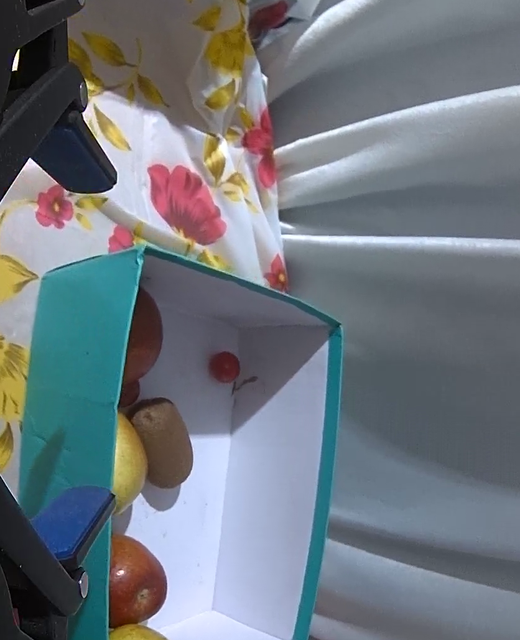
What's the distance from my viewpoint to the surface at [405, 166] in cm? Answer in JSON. {"result_cm": 37.6}
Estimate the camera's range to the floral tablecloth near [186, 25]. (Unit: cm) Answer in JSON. {"result_cm": 33.8}
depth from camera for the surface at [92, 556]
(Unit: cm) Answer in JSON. {"result_cm": 19.0}
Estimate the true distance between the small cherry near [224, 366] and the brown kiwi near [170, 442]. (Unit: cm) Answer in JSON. {"result_cm": 9.6}
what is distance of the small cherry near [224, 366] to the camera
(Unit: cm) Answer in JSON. {"result_cm": 39.1}
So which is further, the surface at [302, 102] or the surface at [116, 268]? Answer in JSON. {"result": "surface at [302, 102]"}
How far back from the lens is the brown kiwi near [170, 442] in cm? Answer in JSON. {"result_cm": 31.4}
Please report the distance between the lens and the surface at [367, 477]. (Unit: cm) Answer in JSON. {"result_cm": 46.6}
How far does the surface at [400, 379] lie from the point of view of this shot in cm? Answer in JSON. {"result_cm": 43.1}
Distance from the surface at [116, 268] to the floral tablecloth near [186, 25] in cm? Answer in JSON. {"result_cm": 25.6}
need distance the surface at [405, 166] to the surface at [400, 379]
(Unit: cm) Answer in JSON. {"result_cm": 19.6}
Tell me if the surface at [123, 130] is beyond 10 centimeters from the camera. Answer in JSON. {"result": true}
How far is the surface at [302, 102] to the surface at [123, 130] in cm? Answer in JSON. {"result_cm": 22.5}
